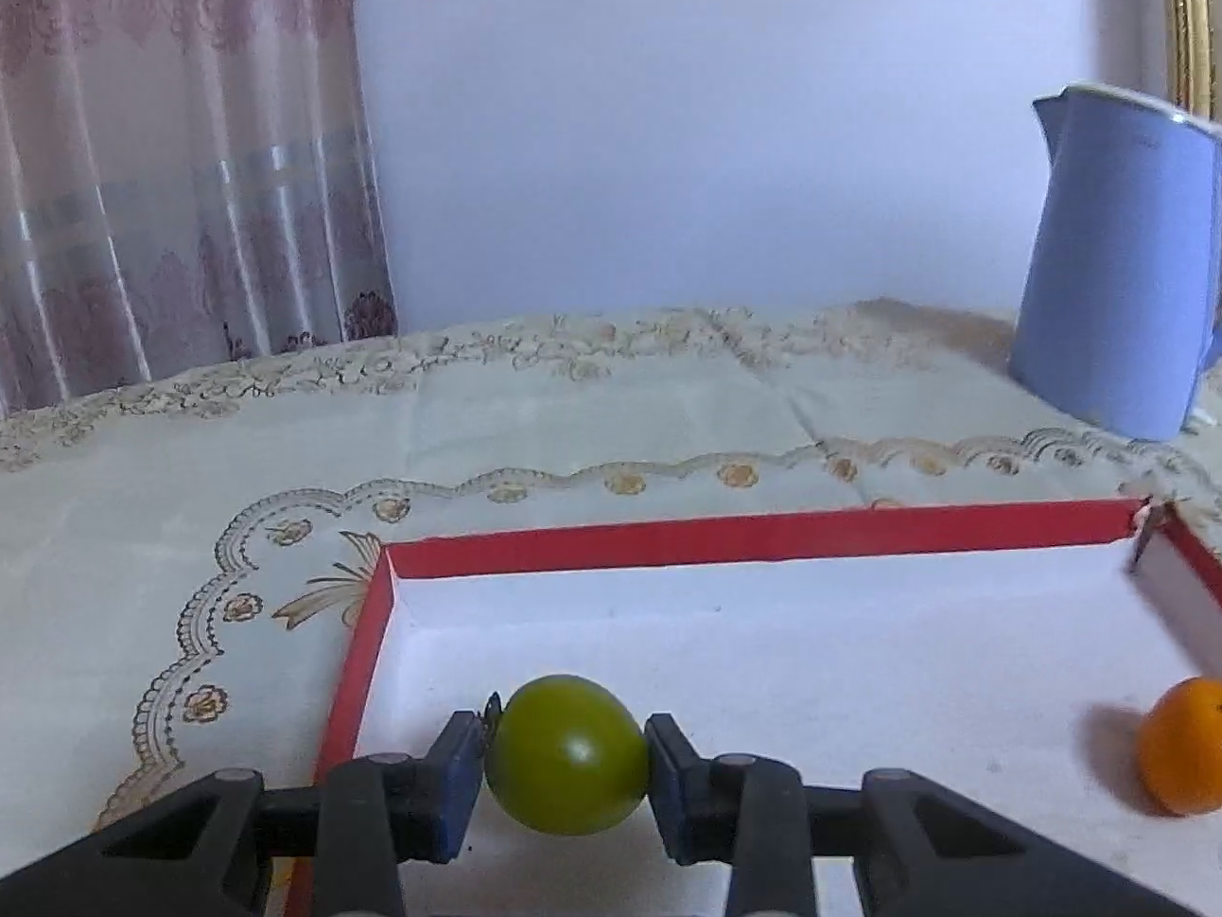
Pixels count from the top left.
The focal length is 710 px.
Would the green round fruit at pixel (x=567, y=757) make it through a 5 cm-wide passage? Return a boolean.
True
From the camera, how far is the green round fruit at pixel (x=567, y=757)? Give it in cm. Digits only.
12.9
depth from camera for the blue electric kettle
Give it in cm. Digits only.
34.1
